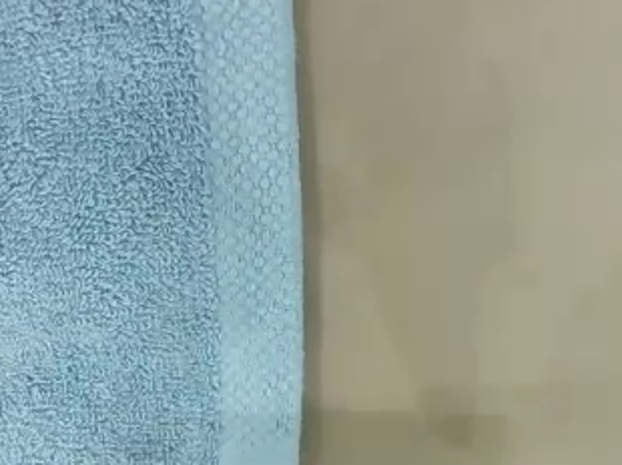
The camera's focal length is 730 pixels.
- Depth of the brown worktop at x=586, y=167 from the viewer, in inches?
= 6
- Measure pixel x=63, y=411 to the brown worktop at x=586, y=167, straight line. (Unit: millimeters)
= 125
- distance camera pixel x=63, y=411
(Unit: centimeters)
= 15
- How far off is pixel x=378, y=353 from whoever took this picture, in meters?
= 0.15
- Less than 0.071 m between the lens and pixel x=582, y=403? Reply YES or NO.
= NO
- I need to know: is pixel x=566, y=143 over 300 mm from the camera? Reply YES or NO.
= NO
